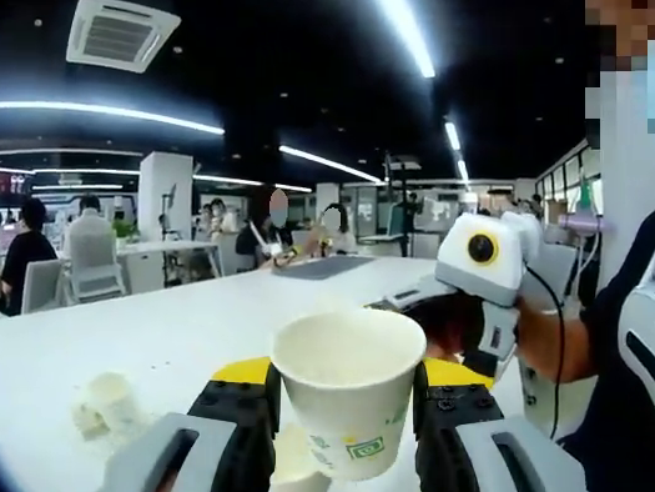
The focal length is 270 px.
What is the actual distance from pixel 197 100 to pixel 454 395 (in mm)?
3822

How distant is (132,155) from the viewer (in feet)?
14.839

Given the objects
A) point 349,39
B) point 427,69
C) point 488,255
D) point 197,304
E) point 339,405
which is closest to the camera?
point 339,405

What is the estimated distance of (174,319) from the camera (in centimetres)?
65.3

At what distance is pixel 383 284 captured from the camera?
108.3 cm

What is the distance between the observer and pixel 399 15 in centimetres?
138.8

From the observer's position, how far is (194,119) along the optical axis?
3.341 meters

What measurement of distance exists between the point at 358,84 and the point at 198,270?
334.9 centimetres

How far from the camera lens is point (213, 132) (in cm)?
407.5

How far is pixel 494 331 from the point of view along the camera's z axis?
0.512 feet

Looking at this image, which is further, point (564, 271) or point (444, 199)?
point (444, 199)

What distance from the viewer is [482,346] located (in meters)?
0.148

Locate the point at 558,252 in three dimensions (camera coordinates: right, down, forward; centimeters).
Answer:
(131.0, 4.9, 108.2)

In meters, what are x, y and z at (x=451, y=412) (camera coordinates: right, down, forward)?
(0.036, 0.051, 0.062)

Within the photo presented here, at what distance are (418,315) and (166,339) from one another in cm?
58.9

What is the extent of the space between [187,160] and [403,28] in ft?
16.739

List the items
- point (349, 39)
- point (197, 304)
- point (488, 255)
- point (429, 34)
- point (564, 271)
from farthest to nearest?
1. point (349, 39)
2. point (429, 34)
3. point (564, 271)
4. point (197, 304)
5. point (488, 255)

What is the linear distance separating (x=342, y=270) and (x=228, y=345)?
0.898 m

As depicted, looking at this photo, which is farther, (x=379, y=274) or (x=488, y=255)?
(x=379, y=274)

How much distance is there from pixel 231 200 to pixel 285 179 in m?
1.270

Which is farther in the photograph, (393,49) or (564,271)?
(393,49)

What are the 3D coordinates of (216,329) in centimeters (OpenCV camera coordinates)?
(-28.9, 21.2, 61.6)

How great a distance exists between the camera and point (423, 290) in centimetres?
21.6
